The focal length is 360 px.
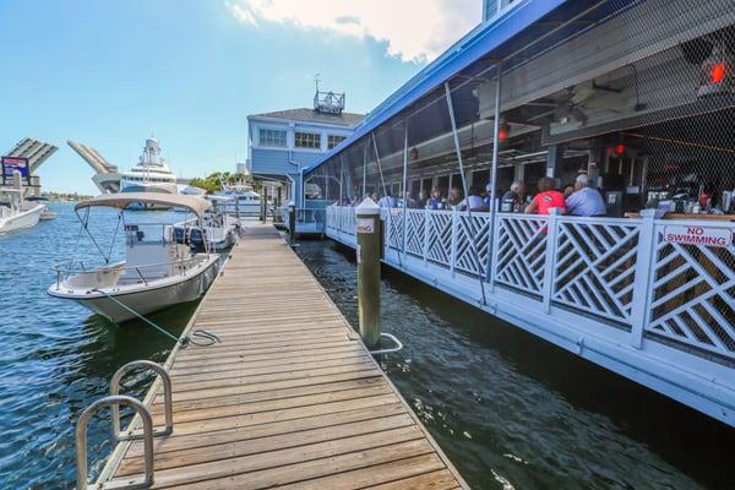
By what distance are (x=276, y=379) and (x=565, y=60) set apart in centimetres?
466

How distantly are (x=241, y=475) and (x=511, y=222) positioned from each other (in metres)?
3.84

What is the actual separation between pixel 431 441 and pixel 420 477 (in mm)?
325

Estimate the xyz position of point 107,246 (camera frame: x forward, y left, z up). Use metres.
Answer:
(18.03, 12.95, -0.09)

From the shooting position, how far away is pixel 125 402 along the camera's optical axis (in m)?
1.77

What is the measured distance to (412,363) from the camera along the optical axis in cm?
454

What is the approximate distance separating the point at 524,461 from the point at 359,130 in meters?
7.18

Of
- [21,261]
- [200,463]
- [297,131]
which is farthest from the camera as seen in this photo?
[297,131]

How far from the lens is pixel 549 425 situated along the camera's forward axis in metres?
3.29

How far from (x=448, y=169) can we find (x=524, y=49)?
308 inches

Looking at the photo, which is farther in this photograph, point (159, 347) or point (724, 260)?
point (159, 347)

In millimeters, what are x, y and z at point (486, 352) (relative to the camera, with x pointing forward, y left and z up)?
(4828, -1592, -1428)

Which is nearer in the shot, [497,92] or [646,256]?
[646,256]

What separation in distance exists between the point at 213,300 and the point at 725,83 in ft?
21.9

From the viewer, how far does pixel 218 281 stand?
712 centimetres

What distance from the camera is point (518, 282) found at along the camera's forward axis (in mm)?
4367

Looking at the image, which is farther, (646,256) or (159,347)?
(159,347)

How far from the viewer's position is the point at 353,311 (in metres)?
6.79

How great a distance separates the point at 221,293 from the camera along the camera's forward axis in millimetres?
6176

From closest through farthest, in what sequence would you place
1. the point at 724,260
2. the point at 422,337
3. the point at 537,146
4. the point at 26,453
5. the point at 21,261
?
the point at 724,260 < the point at 26,453 < the point at 422,337 < the point at 537,146 < the point at 21,261

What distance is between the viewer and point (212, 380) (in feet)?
10.3

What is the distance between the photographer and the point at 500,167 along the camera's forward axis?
32.7 ft

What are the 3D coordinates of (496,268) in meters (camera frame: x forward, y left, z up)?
(4.71, -1.68, -0.31)
